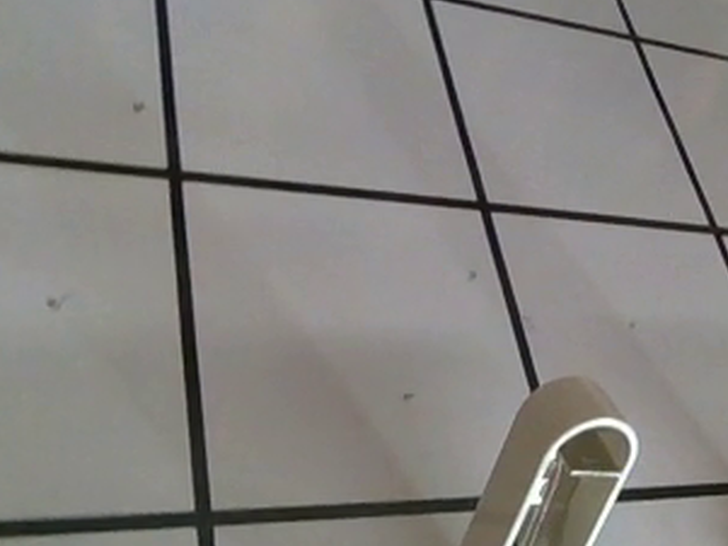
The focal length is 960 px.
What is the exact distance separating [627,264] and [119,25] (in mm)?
181

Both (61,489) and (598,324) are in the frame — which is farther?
(598,324)

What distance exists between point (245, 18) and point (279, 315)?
114 mm

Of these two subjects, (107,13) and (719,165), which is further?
(719,165)

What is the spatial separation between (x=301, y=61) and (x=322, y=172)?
46mm

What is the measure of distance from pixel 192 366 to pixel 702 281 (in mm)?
186

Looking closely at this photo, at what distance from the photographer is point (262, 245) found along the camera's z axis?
0.890ft

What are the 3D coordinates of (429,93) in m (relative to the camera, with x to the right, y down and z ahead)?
(0.023, -0.063, 0.334)

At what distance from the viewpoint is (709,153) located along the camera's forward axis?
37.6 centimetres

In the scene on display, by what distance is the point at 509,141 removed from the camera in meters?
0.335

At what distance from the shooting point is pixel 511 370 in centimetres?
27.9

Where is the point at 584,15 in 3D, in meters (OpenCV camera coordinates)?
(0.092, -0.108, 0.397)

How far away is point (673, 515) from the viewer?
0.886 ft

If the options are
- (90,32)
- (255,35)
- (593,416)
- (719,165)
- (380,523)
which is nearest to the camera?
(593,416)

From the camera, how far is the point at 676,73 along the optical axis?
39.9 centimetres

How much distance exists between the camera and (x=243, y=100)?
0.983 feet

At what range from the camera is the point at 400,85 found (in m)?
0.330

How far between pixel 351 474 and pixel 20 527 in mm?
78

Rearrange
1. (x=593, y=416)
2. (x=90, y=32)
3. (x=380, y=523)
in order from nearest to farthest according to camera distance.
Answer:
(x=593, y=416)
(x=380, y=523)
(x=90, y=32)

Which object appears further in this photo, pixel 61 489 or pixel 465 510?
pixel 465 510

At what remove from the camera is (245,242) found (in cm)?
27.0

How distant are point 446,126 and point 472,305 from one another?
7.2 cm

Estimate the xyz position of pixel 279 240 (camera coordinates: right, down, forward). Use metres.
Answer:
(-0.024, -0.009, 0.275)
